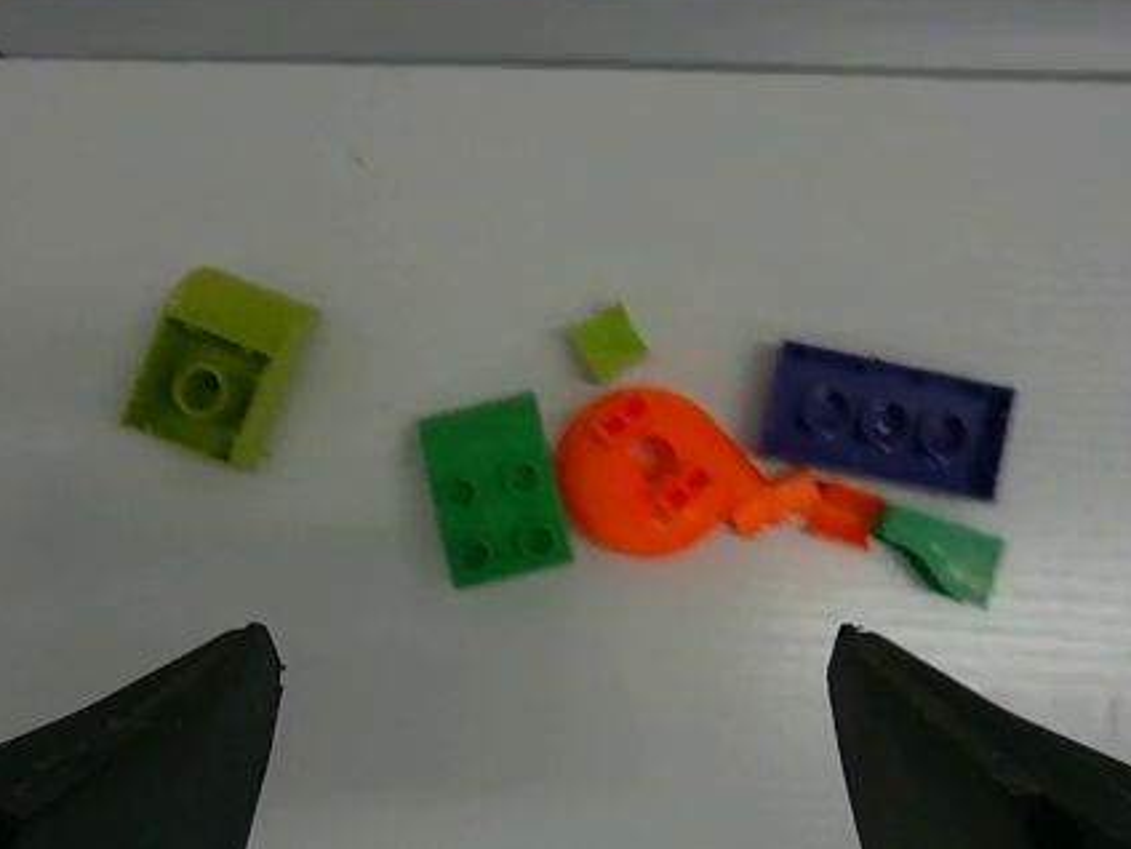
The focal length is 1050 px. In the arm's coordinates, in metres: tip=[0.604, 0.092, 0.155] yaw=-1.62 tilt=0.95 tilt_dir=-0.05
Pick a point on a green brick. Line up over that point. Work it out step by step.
Green brick: pixel (489, 460)
Going straight down, the gripper lands at: (569, 630)
Offset right in the image ≈ -0.019 m
Offset up in the image ≈ 0.044 m
Image right, in the arm's axes = (cos(yaw), sin(yaw)) = (cos(-1.62), sin(-1.62)) = (-0.049, -0.999)
Image up, in the arm's axes = (-sin(yaw), cos(yaw)) = (0.999, -0.049)
Move = offset right × image right + offset up × image up = -0.019 × (-0.049, -0.999) + 0.044 × (0.999, -0.049) = (0.045, 0.017) m
New position = tip + move = (0.604, 0.092) + (0.045, 0.017) = (0.649, 0.109) m
Distance to move = √(0.045² + 0.017²) = 0.048 m
Lined up to begin with (within 0.02 m)? 0.048 ≥ 0.02, so no
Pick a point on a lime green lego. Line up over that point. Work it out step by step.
Lime green lego: pixel (228, 345)
Going straight down, the gripper lands at: (569, 630)
Offset right in the image ≈ -0.087 m
Offset up in the image ≈ 0.074 m
Image right, in the arm's axes = (cos(yaw), sin(yaw)) = (cos(-1.62), sin(-1.62)) = (-0.049, -0.999)
Image up, in the arm's axes = (-sin(yaw), cos(yaw)) = (0.999, -0.049)
Move = offset right × image right + offset up × image up = -0.087 × (-0.049, -0.999) + 0.074 × (0.999, -0.049) = (0.078, 0.083) m
New position = tip + move = (0.604, 0.092) + (0.078, 0.083) = (0.682, 0.175) m
Distance to move = √(0.078² + 0.083²) = 0.114 m
Lined up to begin with (within 0.02 m)? 0.114 ≥ 0.02, so no
